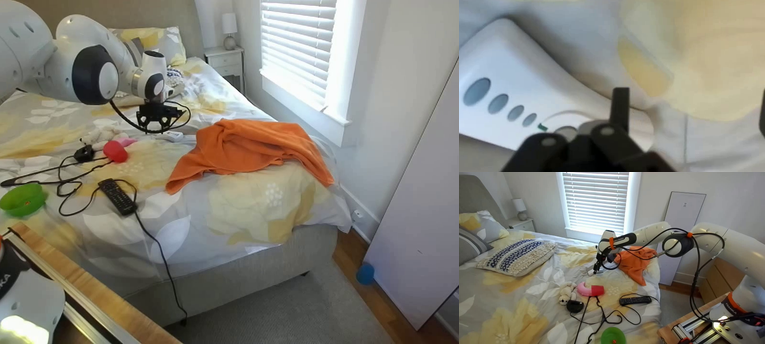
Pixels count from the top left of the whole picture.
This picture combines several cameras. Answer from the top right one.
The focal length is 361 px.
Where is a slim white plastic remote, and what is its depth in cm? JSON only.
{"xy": [528, 85], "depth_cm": 17.7}
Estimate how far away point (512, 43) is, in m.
0.17
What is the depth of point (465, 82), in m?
0.17
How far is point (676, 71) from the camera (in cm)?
22.3
